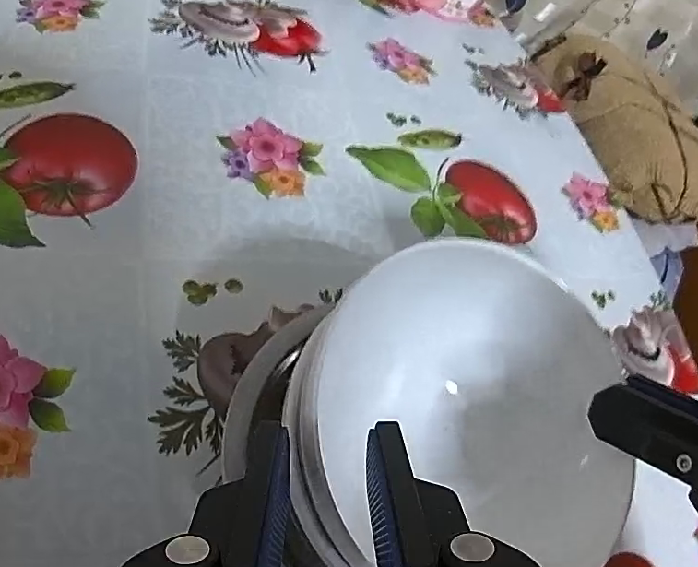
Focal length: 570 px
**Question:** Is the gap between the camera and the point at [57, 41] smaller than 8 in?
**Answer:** No

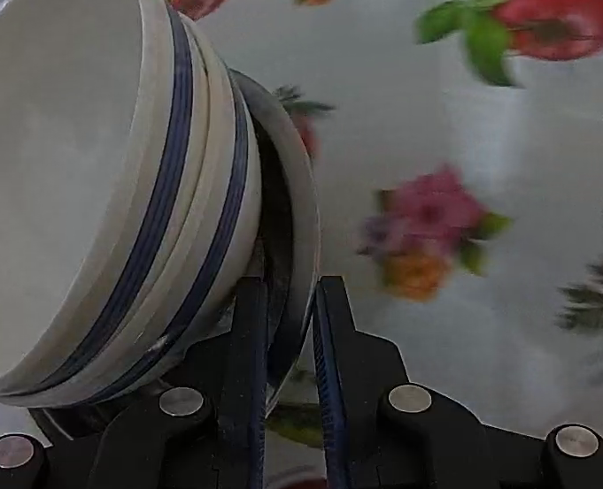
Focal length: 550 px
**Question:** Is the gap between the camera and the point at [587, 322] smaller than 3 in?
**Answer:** No

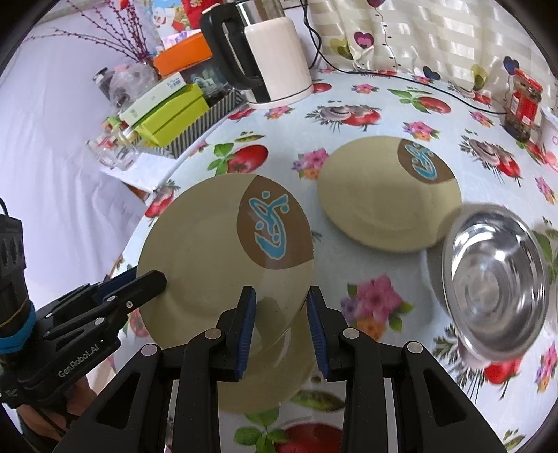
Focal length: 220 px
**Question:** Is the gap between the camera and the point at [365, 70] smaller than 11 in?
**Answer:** No

